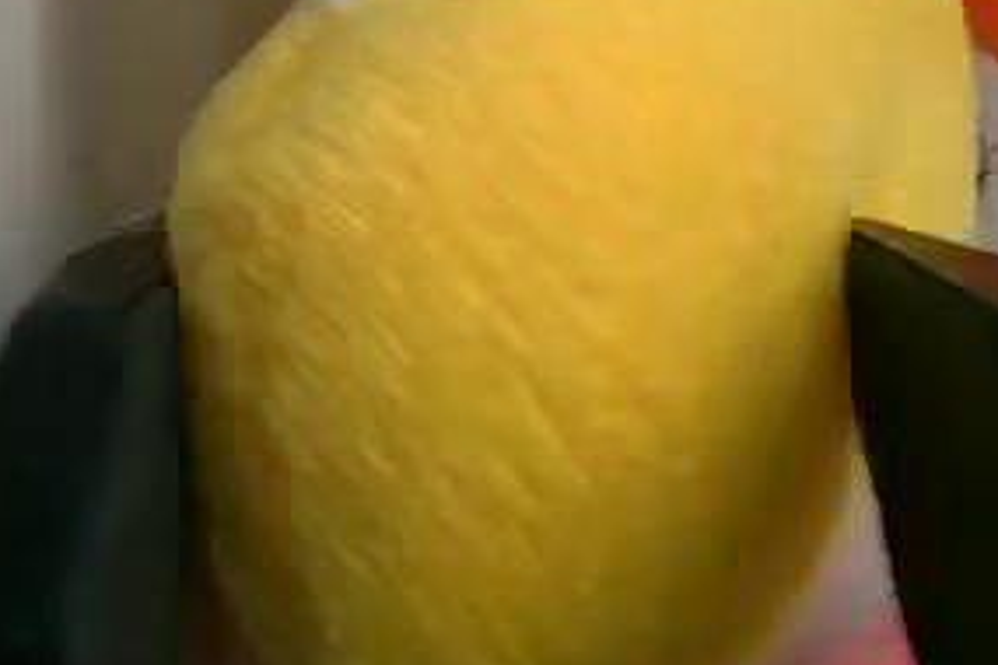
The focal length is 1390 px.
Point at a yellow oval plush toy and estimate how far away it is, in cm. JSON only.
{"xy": [516, 208], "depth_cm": 8.4}
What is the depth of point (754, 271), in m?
0.09
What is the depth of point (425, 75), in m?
0.09
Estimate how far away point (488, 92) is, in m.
0.08
